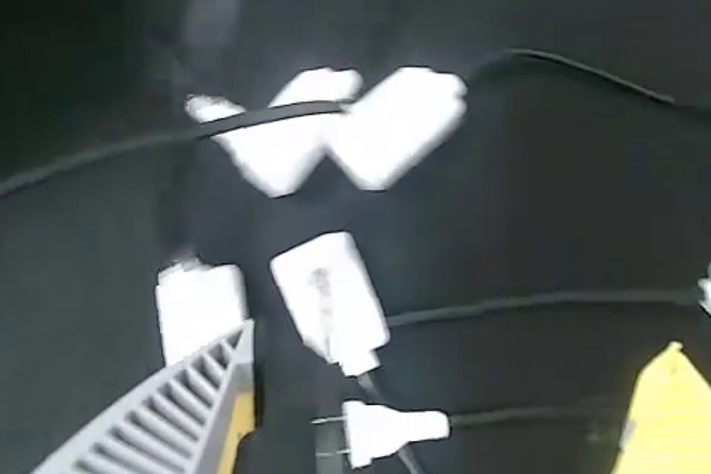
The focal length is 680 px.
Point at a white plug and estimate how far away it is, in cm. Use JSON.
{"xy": [380, 431], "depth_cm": 26.8}
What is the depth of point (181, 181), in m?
0.29
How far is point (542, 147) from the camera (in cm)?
28.7
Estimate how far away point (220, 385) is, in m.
0.11
